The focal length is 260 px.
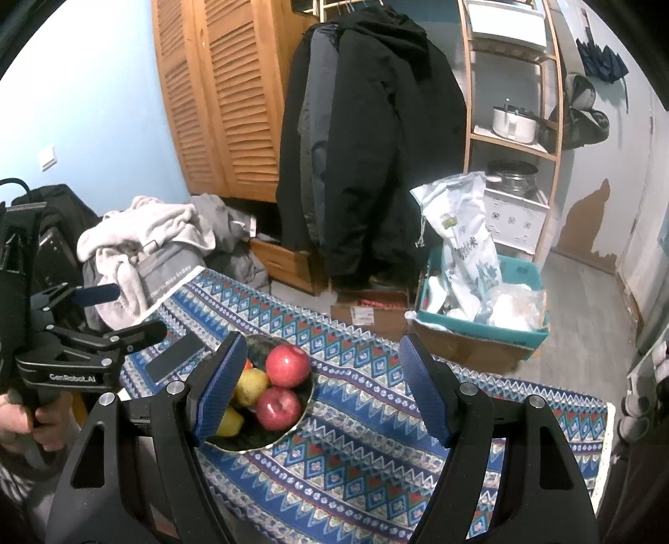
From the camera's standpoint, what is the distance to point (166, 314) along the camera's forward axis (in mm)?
594

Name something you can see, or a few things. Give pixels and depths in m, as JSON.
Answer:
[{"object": "bowl", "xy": [261, 438], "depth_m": 0.348}, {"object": "top apple", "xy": [287, 366], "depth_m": 0.364}]

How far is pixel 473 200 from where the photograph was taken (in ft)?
1.816

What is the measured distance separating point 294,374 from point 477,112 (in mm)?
1004

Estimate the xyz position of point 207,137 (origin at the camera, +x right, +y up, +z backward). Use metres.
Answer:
(-0.470, 0.539, -0.873)

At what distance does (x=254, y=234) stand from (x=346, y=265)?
0.577 meters

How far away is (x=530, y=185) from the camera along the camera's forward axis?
0.591m

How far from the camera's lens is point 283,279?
1.145m

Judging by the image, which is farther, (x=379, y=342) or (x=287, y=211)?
(x=287, y=211)

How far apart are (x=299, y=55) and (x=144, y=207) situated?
67.0 cm

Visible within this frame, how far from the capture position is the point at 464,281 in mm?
570

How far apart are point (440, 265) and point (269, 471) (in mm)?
619

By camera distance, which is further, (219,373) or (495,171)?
(495,171)

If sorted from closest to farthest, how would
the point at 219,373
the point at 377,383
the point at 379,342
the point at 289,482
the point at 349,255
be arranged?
the point at 219,373 → the point at 289,482 → the point at 377,383 → the point at 379,342 → the point at 349,255

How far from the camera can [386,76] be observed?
18.45 inches

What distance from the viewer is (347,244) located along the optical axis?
68.3 centimetres

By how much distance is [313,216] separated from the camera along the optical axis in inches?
28.30

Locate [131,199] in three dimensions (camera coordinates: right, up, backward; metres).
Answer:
(-0.934, 0.345, -0.967)
